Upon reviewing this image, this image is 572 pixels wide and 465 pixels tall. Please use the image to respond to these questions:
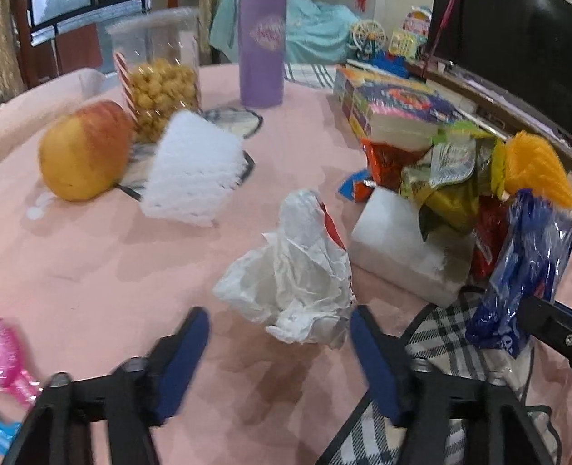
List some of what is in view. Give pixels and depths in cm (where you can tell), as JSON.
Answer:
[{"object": "crumpled white paper wrapper", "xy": [295, 272], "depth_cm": 11.9}, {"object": "popcorn jar", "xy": [159, 77], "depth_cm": 24.3}, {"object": "white foam net", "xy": [195, 172]}, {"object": "apple", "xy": [86, 154], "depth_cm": 17.1}, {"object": "purple tumbler", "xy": [261, 41], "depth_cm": 28.9}]

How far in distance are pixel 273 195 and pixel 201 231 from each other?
0.211 ft

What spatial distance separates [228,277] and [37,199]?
23.6 cm

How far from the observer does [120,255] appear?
0.162 m

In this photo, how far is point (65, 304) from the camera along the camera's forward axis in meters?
0.131

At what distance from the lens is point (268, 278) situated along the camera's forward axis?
0.414 feet

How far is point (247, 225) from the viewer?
19.1cm

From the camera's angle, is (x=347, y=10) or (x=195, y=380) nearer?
(x=195, y=380)

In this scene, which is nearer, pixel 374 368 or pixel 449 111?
pixel 374 368

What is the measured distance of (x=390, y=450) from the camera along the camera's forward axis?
9.6 cm

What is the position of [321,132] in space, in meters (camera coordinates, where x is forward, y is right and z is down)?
(0.308, 0.041, -0.115)

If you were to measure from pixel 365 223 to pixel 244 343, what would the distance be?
97 mm

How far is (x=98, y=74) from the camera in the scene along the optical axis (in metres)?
1.333

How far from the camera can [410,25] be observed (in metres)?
1.355

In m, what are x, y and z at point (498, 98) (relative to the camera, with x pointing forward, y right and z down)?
(0.986, 1.072, -0.677)

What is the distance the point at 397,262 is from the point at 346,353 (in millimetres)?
60

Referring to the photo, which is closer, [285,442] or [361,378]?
[285,442]

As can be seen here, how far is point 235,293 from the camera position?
12.3 centimetres
